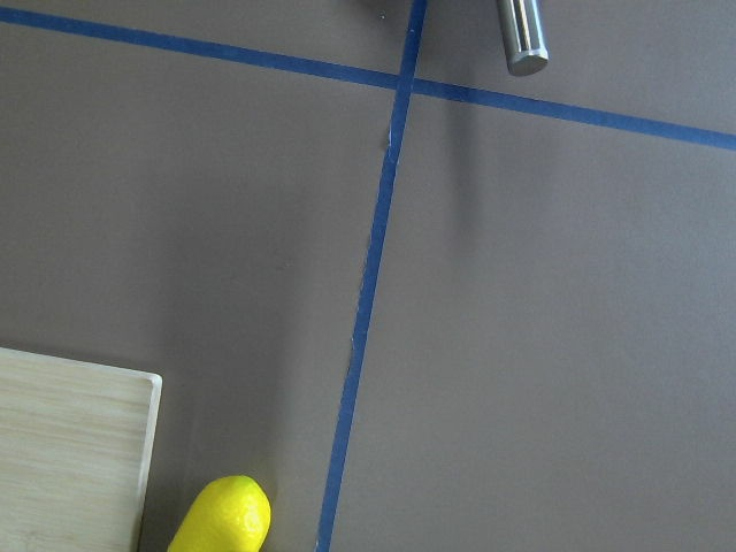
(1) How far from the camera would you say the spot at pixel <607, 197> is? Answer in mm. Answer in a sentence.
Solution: The spot at pixel <607, 197> sits about 375 mm away.
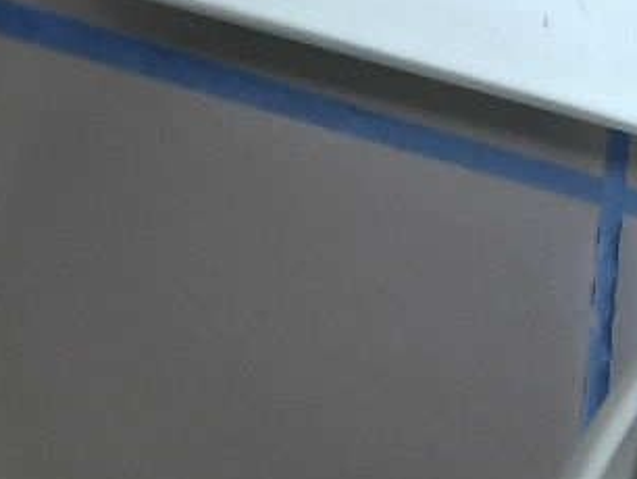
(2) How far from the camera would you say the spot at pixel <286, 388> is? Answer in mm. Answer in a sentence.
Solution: The spot at pixel <286, 388> sits about 283 mm away.
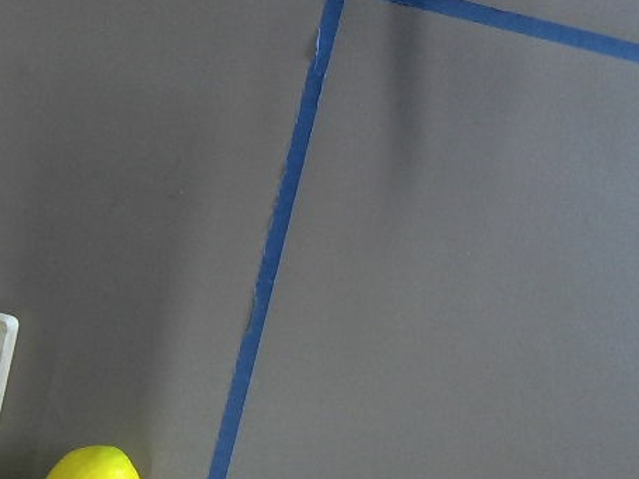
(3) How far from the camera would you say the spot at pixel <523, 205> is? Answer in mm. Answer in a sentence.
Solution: The spot at pixel <523, 205> sits about 384 mm away.
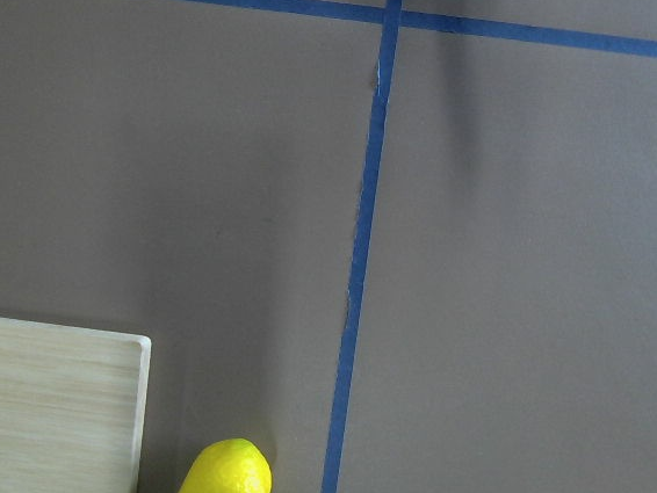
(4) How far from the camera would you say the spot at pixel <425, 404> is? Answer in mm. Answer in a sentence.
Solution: The spot at pixel <425, 404> sits about 361 mm away.
